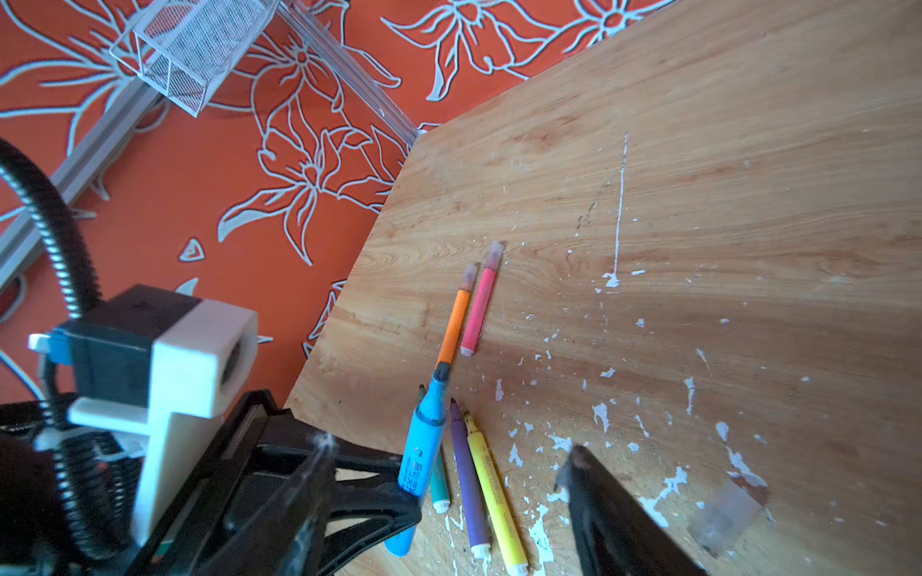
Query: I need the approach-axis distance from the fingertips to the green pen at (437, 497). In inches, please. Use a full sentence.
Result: The forward distance from the fingertips along the gripper's pointing direction to the green pen at (437, 497) is 5 inches.
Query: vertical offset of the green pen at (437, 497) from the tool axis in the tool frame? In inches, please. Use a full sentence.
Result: For the arm to point straight at the green pen at (437, 497), its up/down shift in the gripper frame is 8 inches down.
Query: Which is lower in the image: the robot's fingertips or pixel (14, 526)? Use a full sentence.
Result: Pixel (14, 526) is lower in the image.
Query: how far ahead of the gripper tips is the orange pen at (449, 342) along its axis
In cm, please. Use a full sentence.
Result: For the fingertips to be even with the orange pen at (449, 342), the arm must advance 24 centimetres.
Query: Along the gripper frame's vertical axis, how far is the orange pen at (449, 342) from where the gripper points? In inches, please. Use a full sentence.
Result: The gripper's vertical error to the orange pen at (449, 342), expressed in its own frame, is 6 inches down.
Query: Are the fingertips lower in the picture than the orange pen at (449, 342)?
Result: Yes.
